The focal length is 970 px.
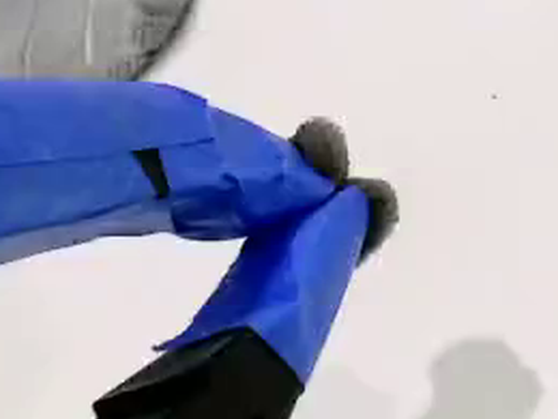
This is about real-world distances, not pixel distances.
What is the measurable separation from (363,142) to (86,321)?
92 mm

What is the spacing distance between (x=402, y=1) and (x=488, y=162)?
0.05 m

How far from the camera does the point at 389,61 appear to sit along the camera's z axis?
0.734 feet

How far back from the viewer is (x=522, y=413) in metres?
0.18

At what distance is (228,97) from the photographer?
259mm

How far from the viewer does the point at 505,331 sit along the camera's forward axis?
0.18 meters

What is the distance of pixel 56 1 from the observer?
1.086ft

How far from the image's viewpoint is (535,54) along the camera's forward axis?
0.640 feet

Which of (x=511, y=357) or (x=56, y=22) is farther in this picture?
(x=56, y=22)

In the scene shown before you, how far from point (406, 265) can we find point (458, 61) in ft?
0.15

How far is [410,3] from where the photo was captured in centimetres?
22.4

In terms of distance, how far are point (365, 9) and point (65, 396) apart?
12.3 cm

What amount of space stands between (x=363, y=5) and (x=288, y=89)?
2.8 cm

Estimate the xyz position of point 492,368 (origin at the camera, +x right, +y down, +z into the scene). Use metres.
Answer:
(0.040, 0.030, 0.185)

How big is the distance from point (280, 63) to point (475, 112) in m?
0.07

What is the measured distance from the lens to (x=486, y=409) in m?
0.18

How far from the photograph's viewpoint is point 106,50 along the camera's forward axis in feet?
0.98

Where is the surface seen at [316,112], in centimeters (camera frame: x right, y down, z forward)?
(0.9, -2.3, 23.5)

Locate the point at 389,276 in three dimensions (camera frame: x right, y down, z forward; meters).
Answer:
(0.023, 0.014, 0.207)
